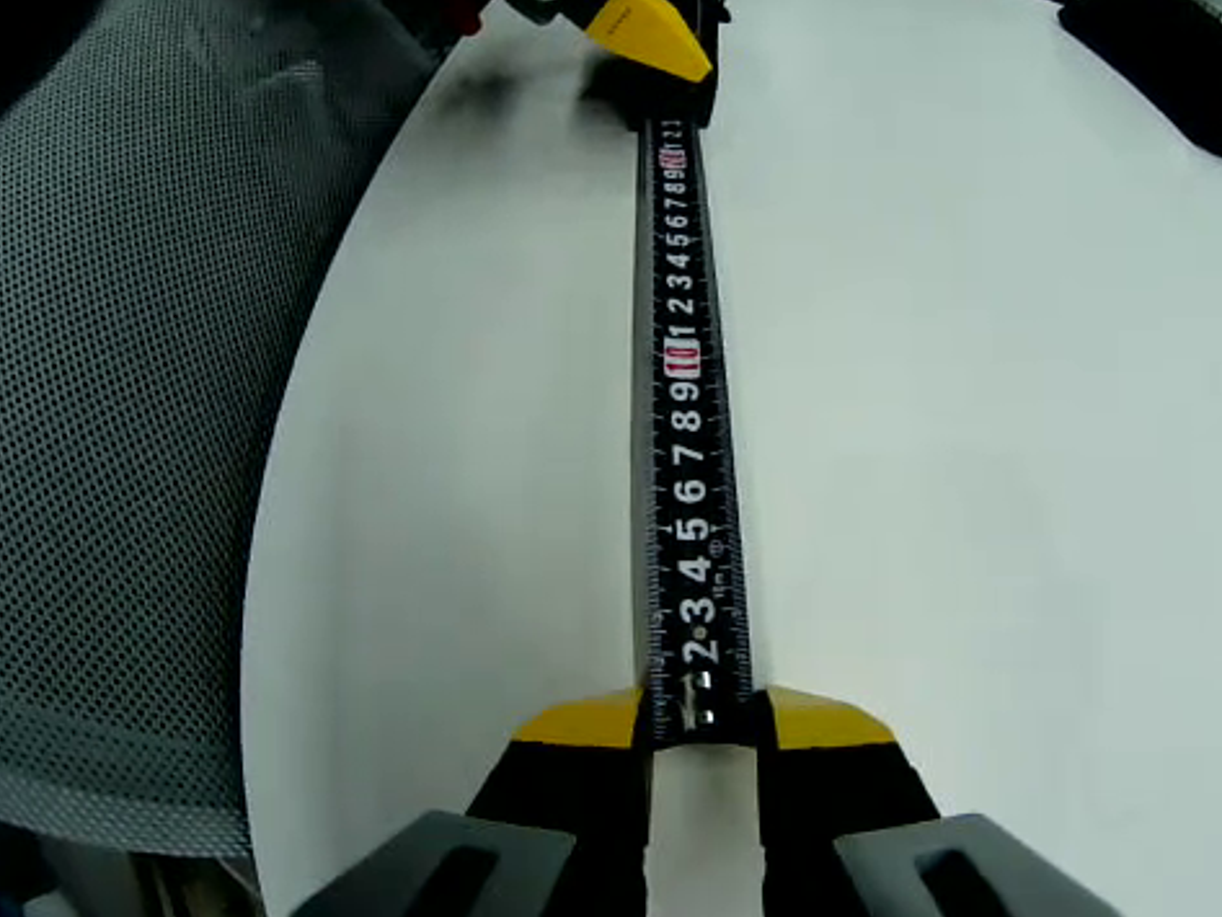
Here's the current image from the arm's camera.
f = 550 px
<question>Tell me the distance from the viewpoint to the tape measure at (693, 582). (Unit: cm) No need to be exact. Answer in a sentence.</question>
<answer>The tape measure at (693, 582) has a depth from the camera of 12 cm.</answer>
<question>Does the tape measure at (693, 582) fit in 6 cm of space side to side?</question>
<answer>Yes</answer>
